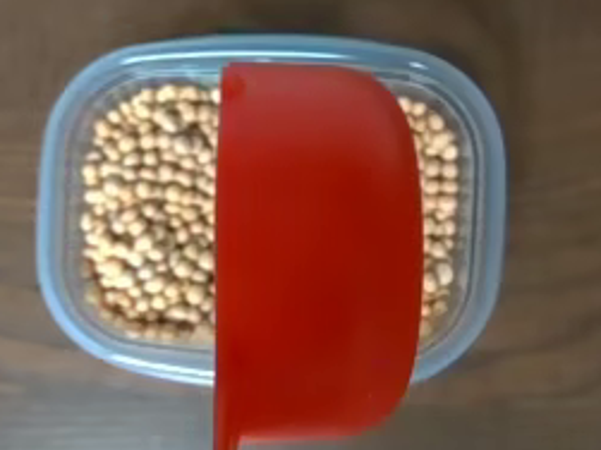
> Find out if the point at (x=532, y=37) is farther than 0.2 m from the camera
A) No B) Yes
B
> Find out if the point at (x=520, y=128) is farther than 0.6 m from the camera
A) Yes B) No
B
> Find out if the point at (x=27, y=393) is farther than 0.7 m from the camera
A) No B) Yes
A
> Find out if the point at (x=329, y=161) is farther than 0.06 m from the camera
A) Yes B) No
A
> Find out if the point at (x=135, y=350) is farther than 0.16 m from the camera
A) Yes B) No
A
> Find out if the point at (x=15, y=276) is farther than 0.7 m from the camera
A) Yes B) No
B
> what is distance of the point at (x=140, y=185) to the camera
A) 0.834 m B) 0.582 m C) 0.284 m D) 0.407 m
C
> How distant is the point at (x=140, y=185) from the point at (x=329, y=161)?
A) 0.196 m B) 0.332 m
A
